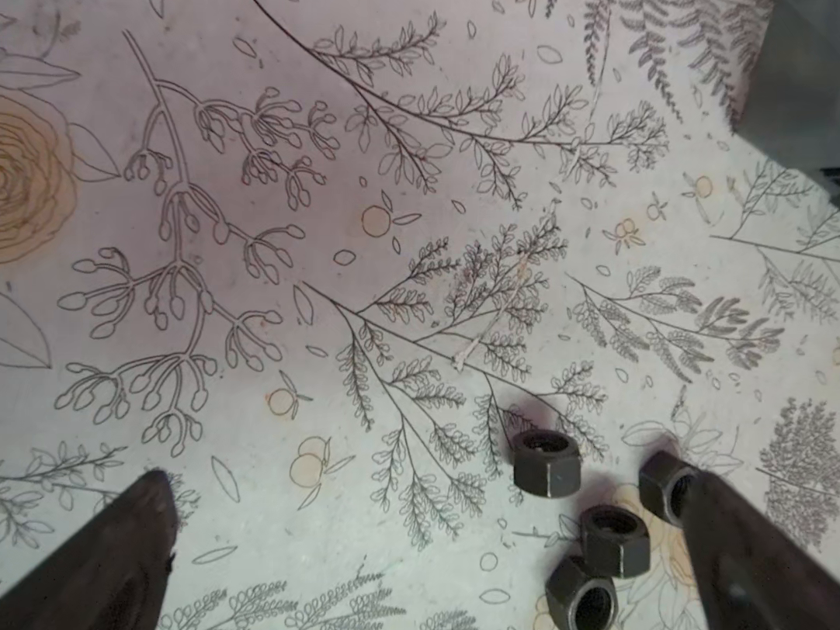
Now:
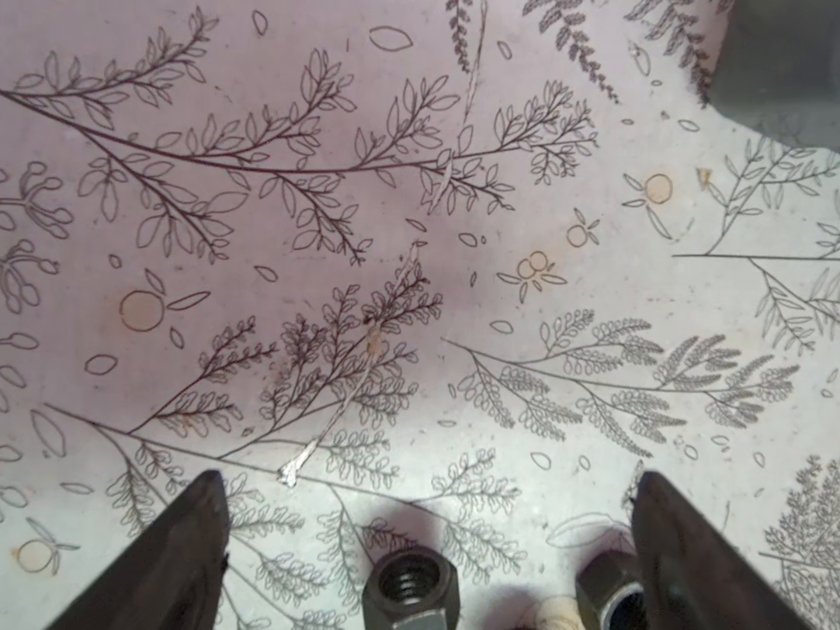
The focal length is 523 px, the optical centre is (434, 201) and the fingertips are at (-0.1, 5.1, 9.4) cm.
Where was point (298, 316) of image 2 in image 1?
[476, 241]
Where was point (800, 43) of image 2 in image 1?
[807, 93]
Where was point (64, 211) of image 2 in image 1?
[334, 140]
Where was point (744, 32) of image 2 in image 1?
[766, 85]
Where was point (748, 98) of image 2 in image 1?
[769, 128]
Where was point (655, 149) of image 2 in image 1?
[703, 158]
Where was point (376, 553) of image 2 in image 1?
[511, 432]
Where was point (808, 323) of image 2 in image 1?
[790, 298]
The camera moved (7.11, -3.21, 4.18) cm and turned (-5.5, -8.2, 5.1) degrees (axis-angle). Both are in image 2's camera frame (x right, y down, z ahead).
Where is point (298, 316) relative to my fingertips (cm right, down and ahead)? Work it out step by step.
Same point in image 1: (476, 241)
Lens distortion: small
With the camera's turn undone = (476, 241) rotated by (5.5, 8.2, -5.1) degrees = (554, 184)
Shift in x = 554 − 298 = 256 px
Pixels from centre = 554 − 434 = 120 px
Depth = (focal length × move right − pixels from centre × move ahead) / shift = (523 × 7.11 − 120 × 4.18) / 256 = (3718.53 − 501.6) / 256 = 3216.93 / 256 = 12.6 cm
Right of the camera ≈ -3.3 cm
Down from the camera ≈ 2.6 cm
From the fingertips = (right, down, depth) − fingertips = (-3.3, 2.6, 12.6) − (-0.1, 5.1, 9.4) = (-3.2, -2.5, 3.2) cm
Between the fingers? no
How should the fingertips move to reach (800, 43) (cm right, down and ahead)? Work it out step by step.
Same point in image 1: (807, 93)
Lens distortion: small
With the camera's turn undone = (807, 93) rotated by (5.5, 8.2, -5.1) degrees = (932, -20)
Shift in x = 932 − 800 = 132 px
Pixels from centre = 932 − 434 = 498 px
Depth = (focal length × move right − pixels from centre × move ahead) / shift = (523 × 7.11 − 498 × 4.18) / 132 = (3718.53 − 2081.64) / 132 = 1636.89 / 132 = 12.4 cm
Right of the camera ≈ 8.7 cm
Down from the camera ≈ -3.5 cm
From the fingertips = (right, down, depth) − fingertips = (8.7, -3.5, 12.4) − (-0.1, 5.1, 9.4) = (8.8, -8.6, 3.0) cm
Between the fingers? no
